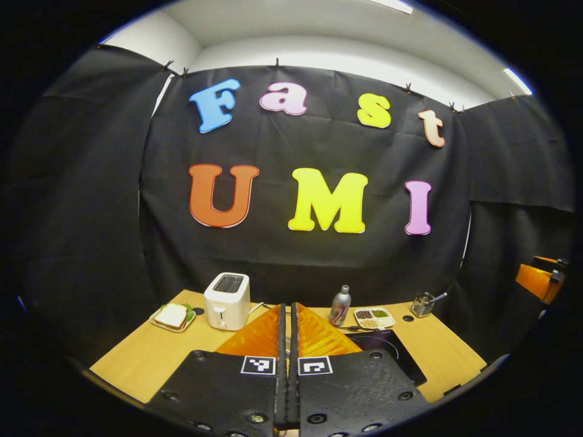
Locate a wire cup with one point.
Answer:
(421, 304)

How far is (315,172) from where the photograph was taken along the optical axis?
29.47 inches

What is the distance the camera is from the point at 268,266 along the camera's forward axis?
30.75 inches

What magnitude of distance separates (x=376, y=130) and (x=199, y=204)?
0.873 m

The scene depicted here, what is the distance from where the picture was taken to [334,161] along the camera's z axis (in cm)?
76.3

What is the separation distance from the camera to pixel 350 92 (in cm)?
71.7

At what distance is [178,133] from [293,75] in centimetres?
62.1

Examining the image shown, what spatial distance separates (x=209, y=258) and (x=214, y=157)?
0.489 metres

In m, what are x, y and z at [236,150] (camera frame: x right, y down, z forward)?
(-0.227, -0.318, 0.736)

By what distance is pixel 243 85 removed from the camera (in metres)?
0.687

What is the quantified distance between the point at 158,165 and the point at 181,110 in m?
0.320

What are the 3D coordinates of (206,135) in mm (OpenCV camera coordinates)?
(-367, -407, 710)

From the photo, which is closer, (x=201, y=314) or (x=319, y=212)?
(x=201, y=314)

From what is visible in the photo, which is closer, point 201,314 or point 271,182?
point 201,314

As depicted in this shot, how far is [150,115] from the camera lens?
1.981 feet

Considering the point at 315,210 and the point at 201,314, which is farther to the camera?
the point at 315,210

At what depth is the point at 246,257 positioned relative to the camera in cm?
77.9

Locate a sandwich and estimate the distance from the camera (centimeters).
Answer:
(172, 317), 46.1 centimeters

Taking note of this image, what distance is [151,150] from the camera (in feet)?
2.225
